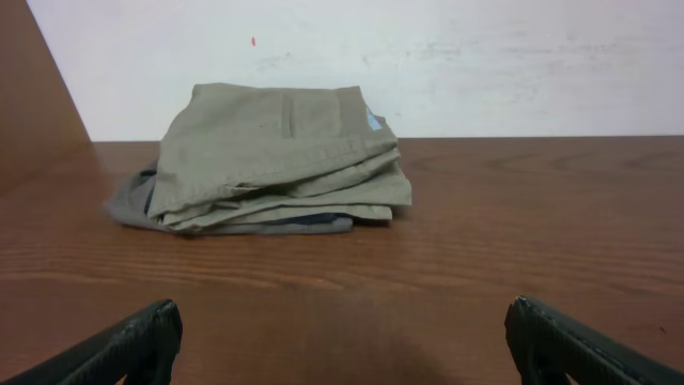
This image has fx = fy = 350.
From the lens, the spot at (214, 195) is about 35.4 cm away.
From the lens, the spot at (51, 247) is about 39.7 cm away.
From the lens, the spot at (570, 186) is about 45.7 cm away.
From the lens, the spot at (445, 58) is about 54.3 cm away.
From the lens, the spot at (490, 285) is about 32.1 cm away.
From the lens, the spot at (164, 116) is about 62.3 cm away.
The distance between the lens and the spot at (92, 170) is 56.4 cm.
